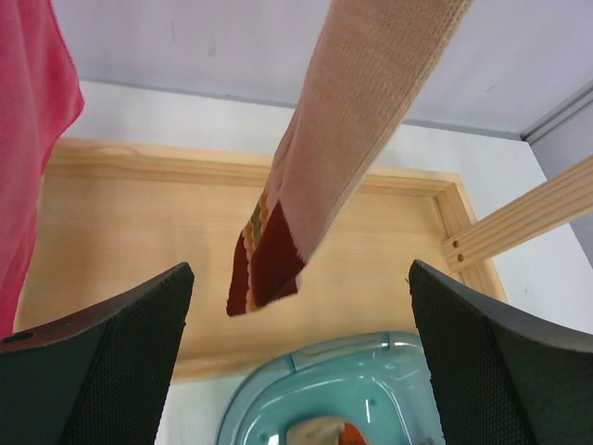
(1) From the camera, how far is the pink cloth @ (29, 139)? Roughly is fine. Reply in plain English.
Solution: From where the picture was taken, the pink cloth @ (29, 139) is about 10 in away.
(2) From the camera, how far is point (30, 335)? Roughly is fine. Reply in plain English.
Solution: From where the picture was taken, point (30, 335) is about 3 in away.
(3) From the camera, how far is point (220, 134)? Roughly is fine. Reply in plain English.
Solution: From where the picture was taken, point (220, 134) is about 19 in away.
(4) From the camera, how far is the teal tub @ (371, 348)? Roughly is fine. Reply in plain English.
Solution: From where the picture was taken, the teal tub @ (371, 348) is about 13 in away.
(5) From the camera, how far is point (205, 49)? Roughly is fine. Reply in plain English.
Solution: From where the picture was taken, point (205, 49) is about 18 in away.
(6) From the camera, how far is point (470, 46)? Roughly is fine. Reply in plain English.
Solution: From where the picture was taken, point (470, 46) is about 21 in away.
